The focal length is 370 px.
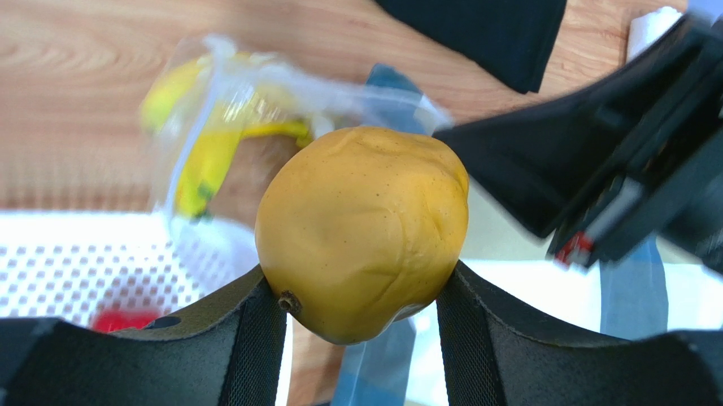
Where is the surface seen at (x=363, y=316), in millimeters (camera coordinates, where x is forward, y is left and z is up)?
(103, 1, -31)

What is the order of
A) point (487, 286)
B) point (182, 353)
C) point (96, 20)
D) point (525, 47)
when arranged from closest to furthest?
point (182, 353), point (487, 286), point (96, 20), point (525, 47)

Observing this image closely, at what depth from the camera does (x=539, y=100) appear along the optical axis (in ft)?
1.730

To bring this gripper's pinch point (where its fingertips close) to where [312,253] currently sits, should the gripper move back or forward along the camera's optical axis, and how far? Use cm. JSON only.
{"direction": "back", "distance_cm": 5.0}

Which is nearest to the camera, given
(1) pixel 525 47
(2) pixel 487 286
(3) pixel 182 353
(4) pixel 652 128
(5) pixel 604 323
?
(3) pixel 182 353

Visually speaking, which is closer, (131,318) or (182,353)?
(182,353)

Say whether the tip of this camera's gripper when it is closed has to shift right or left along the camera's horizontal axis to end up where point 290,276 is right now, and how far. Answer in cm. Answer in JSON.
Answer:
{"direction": "left", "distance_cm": 2.0}

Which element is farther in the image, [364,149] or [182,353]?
[364,149]

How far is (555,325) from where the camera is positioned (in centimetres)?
7.3

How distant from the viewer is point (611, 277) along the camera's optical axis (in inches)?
15.32

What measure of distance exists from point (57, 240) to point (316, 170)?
0.329m

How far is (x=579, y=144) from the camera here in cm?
15.7

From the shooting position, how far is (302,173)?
0.344ft

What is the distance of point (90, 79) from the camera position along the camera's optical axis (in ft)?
1.022

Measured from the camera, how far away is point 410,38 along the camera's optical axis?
431 mm

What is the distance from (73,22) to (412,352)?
40.9 centimetres

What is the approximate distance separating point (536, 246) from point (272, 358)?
0.296m

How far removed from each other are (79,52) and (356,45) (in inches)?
10.10

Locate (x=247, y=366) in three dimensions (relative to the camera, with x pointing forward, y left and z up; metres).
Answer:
(0.085, 0.028, -0.037)

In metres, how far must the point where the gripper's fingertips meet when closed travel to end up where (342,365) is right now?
0.315

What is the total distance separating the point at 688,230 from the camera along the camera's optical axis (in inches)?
5.44

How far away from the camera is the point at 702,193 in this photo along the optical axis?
128mm

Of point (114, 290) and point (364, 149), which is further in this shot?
point (114, 290)

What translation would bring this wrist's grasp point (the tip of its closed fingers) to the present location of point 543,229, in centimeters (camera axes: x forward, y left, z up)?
(2.7, -8.6, 0.8)

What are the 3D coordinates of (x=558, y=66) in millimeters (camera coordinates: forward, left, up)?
(535, -283, 207)

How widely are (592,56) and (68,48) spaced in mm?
661

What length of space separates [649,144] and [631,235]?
0.035 m
